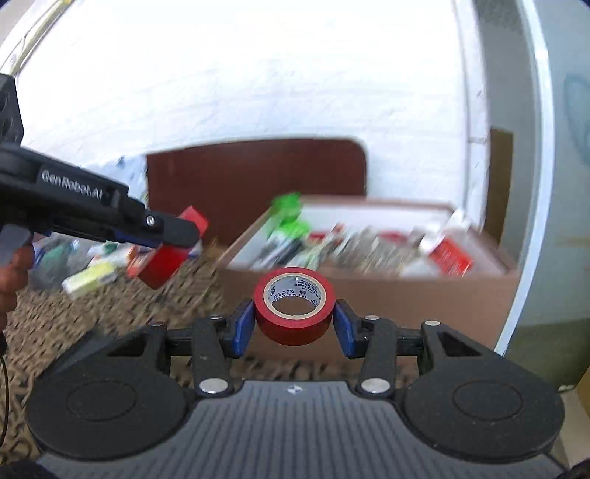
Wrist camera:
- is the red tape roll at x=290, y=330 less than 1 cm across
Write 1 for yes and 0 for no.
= 0
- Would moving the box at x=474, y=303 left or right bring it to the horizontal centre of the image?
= left
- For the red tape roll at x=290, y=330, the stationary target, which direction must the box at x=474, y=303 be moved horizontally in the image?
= left
